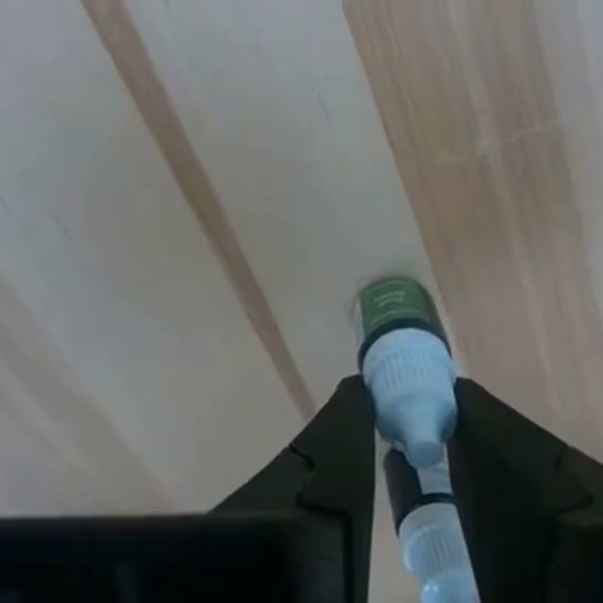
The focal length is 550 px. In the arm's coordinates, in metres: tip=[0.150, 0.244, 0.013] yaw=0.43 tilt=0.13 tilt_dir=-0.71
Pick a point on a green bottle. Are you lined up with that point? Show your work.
Green bottle: at (402, 355)
Where the gripper would land: (409, 396)
Gap right in the picture ≈ -0.003 m
Gap up in the picture ≈ 0.011 m
Picture right, in the arm's axes = (cos(yaw), sin(yaw)) = (cos(0.43), sin(0.43)) = (0.909, 0.417)
Picture up, in the arm's axes = (-sin(yaw), cos(yaw)) = (-0.417, 0.909)
Move = gap right × picture right + gap up × picture up = -0.003 × (0.909, 0.417) + 0.011 × (-0.417, 0.909) = (-0.007, 0.009) m
New position = tip + move = (0.150, 0.244) + (-0.007, 0.009) = (0.143, 0.253) m
Distance to move = √((-0.007)² + 0.009²) = 0.011 m
Lined up (within 0.02 m)? 0.011 < 0.02, so yes
